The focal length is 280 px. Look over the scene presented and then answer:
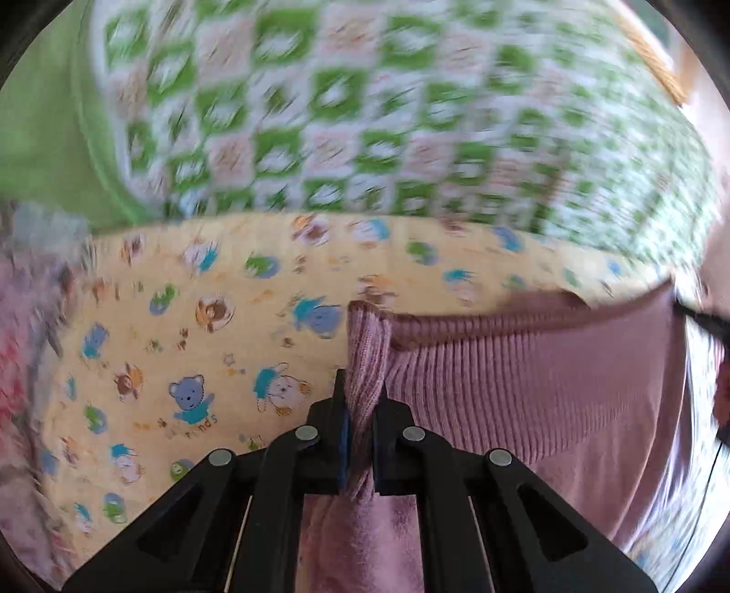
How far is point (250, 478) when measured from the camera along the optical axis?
62 mm

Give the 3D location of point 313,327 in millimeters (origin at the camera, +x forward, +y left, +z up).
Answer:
(183, 30, -14)

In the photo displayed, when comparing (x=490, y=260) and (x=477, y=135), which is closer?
(x=477, y=135)

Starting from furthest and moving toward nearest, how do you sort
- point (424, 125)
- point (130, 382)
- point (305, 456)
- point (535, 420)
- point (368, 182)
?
point (368, 182) > point (424, 125) > point (130, 382) > point (535, 420) > point (305, 456)

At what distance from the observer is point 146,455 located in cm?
12.7

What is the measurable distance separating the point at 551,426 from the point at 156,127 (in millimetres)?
322

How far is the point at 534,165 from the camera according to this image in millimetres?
203

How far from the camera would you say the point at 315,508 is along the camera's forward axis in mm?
100

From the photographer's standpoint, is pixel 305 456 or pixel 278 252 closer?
pixel 305 456

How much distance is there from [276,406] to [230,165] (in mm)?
182

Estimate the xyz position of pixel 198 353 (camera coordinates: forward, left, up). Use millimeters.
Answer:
(163, 106, -31)

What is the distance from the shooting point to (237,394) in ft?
0.51

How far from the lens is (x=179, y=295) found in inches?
7.07

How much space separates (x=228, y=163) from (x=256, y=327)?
13.2 centimetres

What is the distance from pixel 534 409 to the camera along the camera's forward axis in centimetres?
11.8

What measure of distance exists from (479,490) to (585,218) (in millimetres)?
354

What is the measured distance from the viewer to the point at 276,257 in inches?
8.00

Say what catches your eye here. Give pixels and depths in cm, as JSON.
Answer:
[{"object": "pink ribbed knit garment", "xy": [524, 387], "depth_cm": 12.4}, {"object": "green-and-white checked blanket", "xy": [365, 105], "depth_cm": 16.3}]
